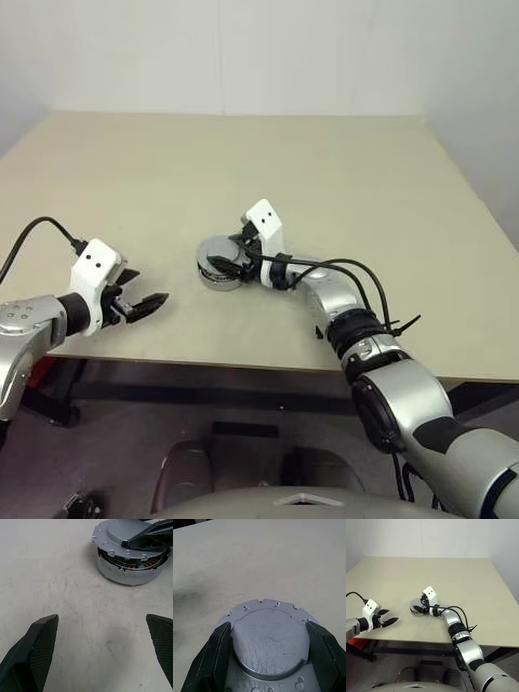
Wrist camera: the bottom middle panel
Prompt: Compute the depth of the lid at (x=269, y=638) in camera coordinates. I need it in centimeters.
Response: Roughly 9.6 cm.

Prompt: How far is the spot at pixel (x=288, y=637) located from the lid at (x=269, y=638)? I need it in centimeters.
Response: Roughly 1.3 cm.

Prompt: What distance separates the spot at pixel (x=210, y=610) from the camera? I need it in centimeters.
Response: Roughly 17.6 cm.

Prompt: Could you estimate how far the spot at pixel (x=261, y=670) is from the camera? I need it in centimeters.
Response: Roughly 8.1 cm.

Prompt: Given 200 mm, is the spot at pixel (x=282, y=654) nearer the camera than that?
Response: Yes.

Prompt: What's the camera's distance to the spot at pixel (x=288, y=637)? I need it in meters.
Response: Roughly 0.096 m.

